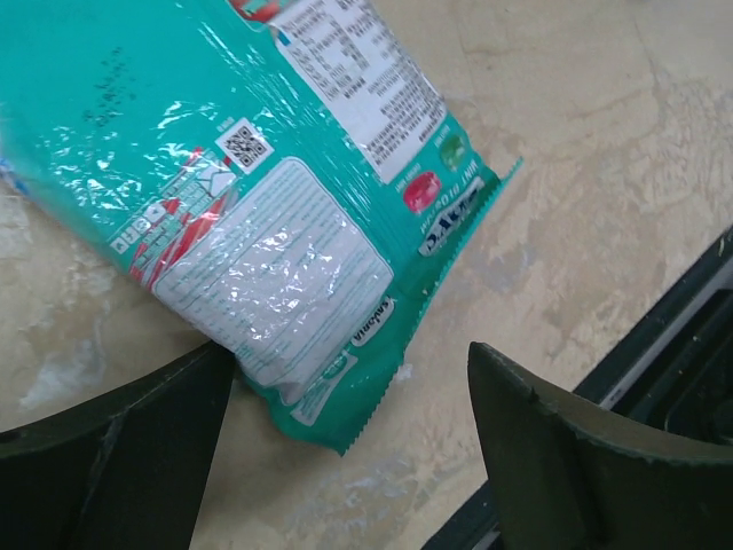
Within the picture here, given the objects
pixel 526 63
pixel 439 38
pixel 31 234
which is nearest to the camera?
pixel 31 234

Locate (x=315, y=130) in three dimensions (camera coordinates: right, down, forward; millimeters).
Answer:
(-18, -45, 135)

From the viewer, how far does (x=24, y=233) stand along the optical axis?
4.94 inches

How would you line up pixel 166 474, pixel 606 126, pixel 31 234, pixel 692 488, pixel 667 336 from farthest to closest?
pixel 667 336, pixel 606 126, pixel 31 234, pixel 166 474, pixel 692 488

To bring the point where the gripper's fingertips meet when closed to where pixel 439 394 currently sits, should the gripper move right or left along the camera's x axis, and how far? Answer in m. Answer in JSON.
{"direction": "right", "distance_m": 0.037}

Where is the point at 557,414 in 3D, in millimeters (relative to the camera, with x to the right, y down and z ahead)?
(35, 26, 86)

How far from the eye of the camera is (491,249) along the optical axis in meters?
0.209

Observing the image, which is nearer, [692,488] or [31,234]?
[692,488]

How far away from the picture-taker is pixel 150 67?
4.43 inches

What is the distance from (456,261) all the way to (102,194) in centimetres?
13.8

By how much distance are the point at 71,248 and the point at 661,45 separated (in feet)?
1.092

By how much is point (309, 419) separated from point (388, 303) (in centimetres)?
4.7

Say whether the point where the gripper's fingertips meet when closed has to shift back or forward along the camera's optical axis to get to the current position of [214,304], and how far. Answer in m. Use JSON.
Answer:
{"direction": "back", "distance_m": 0.025}

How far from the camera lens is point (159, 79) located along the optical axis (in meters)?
0.113

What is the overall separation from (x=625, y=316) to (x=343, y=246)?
20.0cm

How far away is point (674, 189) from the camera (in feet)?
0.924

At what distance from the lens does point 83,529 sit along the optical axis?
0.071m

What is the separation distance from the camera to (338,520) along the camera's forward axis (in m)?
0.173

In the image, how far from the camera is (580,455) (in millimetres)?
70

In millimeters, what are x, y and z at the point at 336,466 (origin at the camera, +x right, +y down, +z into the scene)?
(-15, 73, 172)

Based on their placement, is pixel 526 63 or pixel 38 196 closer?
pixel 38 196

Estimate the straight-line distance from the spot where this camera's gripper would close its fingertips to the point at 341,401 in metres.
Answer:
0.018

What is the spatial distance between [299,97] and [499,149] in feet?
0.373

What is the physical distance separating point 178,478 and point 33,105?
9.3 cm

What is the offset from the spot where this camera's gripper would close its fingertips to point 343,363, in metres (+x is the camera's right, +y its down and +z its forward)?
(-0.002, 0.004, 0.002)

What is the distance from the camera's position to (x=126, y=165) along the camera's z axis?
4.35 inches
